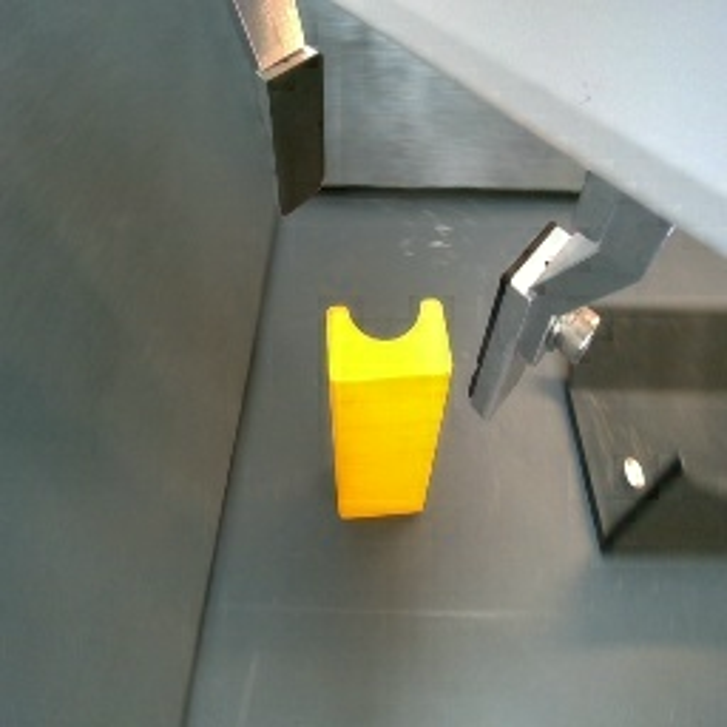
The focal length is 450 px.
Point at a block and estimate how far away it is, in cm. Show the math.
Location: (387, 398)
Endpoints: (333, 412), (444, 404)
Span in the image = √((444 − 333)² + (412 − 404)²) = 111 px
Real span ≈ 4.5 cm
Depth = focal length × real span ÷ span in the image = 450 × 4.5 ÷ 111 = 18.2 cm
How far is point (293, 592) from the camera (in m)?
0.23
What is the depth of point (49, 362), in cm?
19.6
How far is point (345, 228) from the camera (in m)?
0.36
